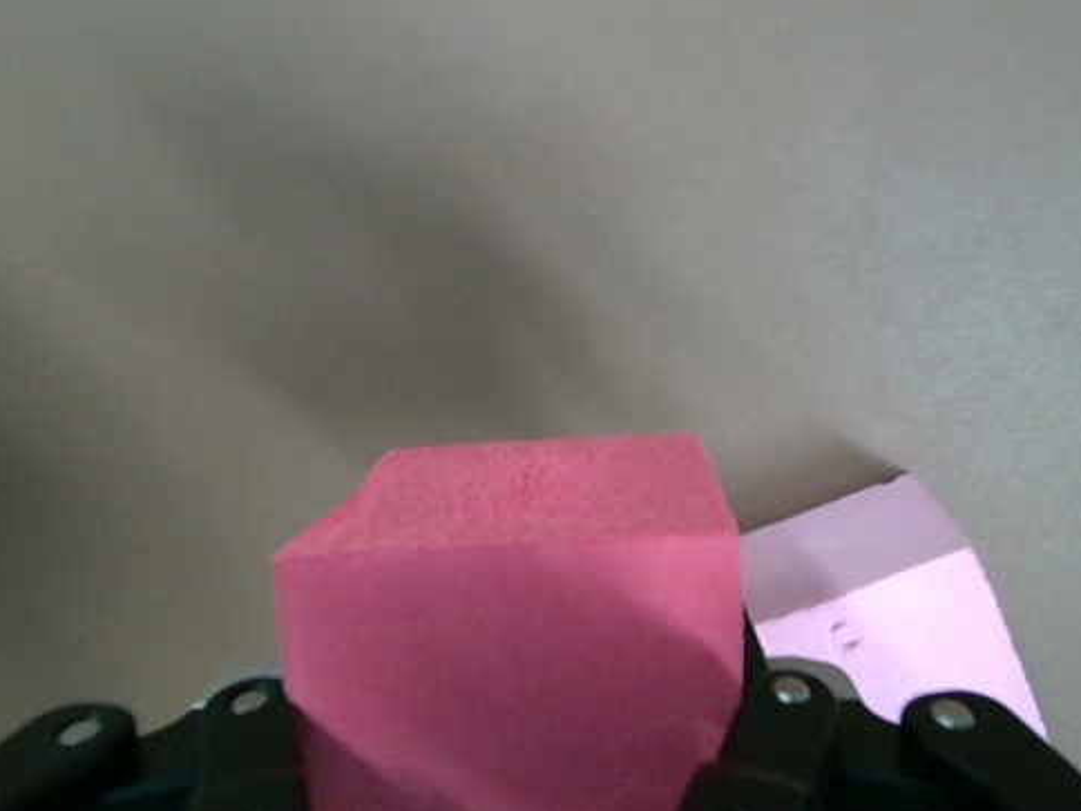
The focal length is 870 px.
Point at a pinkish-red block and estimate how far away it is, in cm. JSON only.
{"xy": [510, 622], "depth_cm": 12.2}
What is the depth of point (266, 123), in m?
0.276
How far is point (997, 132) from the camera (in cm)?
25.5
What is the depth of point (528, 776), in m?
0.123
